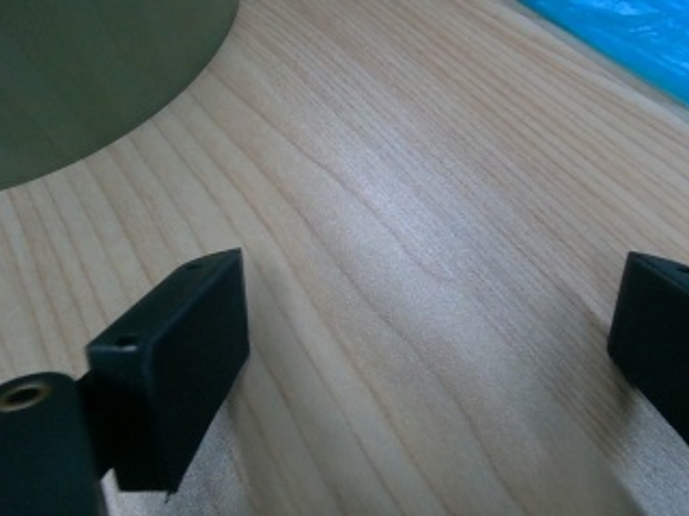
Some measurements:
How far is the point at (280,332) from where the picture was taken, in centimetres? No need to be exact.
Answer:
Maybe 10 cm.
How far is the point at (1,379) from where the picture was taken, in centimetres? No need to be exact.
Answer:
Maybe 10 cm.
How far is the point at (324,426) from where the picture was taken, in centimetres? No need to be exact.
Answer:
Maybe 9 cm.
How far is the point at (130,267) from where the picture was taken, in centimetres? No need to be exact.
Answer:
Maybe 12 cm.
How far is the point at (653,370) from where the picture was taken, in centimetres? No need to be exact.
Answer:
Maybe 7 cm.
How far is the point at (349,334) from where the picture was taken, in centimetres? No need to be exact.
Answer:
Maybe 10 cm.
